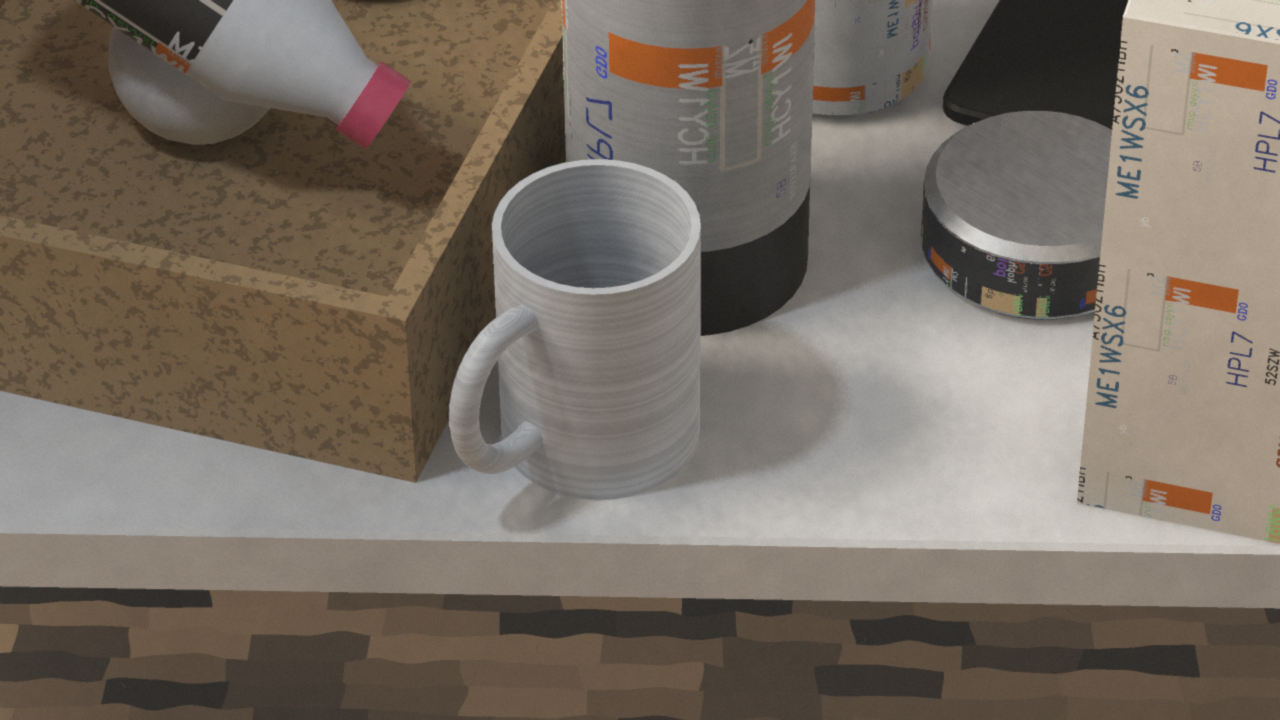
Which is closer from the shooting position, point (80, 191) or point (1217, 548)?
point (1217, 548)

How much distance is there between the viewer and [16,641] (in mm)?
2461

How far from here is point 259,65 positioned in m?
1.362

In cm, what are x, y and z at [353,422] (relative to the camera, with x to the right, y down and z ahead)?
(-9.8, 2.1, 131.2)

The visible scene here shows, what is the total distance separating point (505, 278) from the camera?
1270mm

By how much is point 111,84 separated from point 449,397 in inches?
9.13

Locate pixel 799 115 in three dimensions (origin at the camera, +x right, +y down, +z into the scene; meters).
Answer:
(0.056, -0.085, 1.338)

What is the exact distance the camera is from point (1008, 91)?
1.467 metres

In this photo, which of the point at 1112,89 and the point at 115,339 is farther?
the point at 1112,89

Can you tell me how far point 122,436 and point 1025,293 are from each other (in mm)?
324

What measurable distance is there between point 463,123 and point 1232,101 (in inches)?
14.89

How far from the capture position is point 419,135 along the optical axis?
145.8cm

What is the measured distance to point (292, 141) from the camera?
1.456 m

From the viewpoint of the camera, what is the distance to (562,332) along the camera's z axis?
1.266 m

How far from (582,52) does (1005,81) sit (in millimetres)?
224

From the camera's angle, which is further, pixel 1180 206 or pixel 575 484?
pixel 575 484

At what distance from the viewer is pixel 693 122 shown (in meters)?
1.311
